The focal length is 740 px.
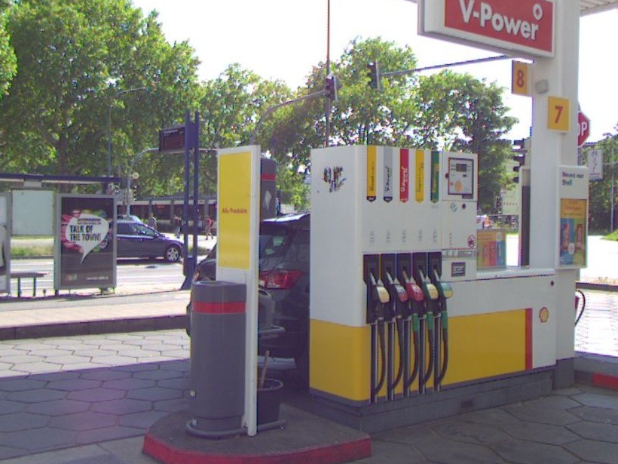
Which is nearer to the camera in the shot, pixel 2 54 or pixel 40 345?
pixel 40 345

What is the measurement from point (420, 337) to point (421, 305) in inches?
11.0

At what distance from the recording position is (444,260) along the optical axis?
5.79 metres

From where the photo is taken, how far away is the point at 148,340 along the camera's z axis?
904 centimetres

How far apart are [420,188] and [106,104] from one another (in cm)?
5023

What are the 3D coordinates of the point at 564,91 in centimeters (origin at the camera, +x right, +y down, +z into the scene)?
(225, -121, 692)

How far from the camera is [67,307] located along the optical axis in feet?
39.0

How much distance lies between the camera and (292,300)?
601 centimetres

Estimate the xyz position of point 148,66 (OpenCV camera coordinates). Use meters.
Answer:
(-13.05, -12.85, 58.89)

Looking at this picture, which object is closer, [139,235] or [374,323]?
[374,323]

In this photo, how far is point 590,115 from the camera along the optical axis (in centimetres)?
1921

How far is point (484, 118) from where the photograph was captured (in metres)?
70.4

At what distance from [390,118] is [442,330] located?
65.7m

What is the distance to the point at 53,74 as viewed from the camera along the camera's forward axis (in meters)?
53.6

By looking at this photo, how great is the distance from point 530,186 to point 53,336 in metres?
5.78

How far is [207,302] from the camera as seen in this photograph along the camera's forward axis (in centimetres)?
455

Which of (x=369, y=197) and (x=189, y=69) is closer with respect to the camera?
(x=369, y=197)

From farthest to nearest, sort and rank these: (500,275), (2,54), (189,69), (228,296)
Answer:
1. (189,69)
2. (2,54)
3. (500,275)
4. (228,296)

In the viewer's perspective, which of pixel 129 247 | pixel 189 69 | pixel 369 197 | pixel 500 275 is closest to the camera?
pixel 369 197

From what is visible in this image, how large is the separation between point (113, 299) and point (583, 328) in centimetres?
767

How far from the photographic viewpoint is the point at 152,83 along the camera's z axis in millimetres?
54899

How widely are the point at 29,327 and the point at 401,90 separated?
65123 millimetres

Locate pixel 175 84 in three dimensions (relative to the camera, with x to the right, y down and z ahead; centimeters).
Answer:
(-1081, -1140, 5878)
